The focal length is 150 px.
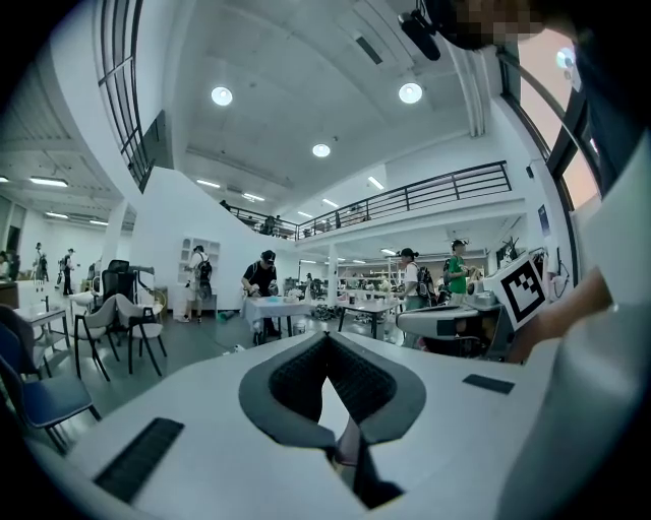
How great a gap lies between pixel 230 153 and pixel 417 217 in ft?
24.47

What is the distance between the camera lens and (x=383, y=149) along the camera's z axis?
15.190 feet

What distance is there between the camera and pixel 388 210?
14.814 feet

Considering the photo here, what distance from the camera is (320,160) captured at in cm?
591.9

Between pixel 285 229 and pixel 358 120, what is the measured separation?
5.43 meters

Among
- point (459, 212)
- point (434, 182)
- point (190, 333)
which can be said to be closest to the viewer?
point (190, 333)

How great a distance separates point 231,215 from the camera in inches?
160.22

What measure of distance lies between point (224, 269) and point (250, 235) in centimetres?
135.4

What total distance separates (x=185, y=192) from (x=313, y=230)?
16.421 feet

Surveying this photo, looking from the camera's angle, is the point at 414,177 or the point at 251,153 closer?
the point at 414,177

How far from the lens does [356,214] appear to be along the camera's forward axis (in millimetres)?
5361

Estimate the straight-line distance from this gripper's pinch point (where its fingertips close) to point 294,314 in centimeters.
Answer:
213.4

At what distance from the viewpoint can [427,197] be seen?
3.70 metres

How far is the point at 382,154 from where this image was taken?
4723mm

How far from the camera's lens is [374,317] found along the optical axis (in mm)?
1895

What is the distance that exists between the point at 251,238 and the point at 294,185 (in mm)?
4614

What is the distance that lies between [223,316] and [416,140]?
7.50m

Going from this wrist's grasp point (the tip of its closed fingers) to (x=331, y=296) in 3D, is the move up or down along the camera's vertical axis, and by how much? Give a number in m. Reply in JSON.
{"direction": "down", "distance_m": 1.344}

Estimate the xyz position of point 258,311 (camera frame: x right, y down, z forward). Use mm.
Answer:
(-782, 659, 1723)

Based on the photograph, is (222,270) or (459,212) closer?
(459,212)

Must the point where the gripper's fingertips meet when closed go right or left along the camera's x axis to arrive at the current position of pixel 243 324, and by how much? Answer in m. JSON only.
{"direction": "left", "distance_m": 1.800}

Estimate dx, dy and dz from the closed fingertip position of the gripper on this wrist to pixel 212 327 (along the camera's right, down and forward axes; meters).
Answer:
(-2.283, 1.394, 2.473)

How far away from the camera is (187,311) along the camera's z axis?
263.4 cm

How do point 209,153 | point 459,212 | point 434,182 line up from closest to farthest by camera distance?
point 459,212 → point 434,182 → point 209,153

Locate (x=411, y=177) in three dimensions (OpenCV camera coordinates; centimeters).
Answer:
(273.9, -250.1, 415.7)

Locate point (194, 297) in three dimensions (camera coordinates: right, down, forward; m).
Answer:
(-2.793, 0.877, 2.720)

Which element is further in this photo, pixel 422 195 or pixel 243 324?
pixel 422 195
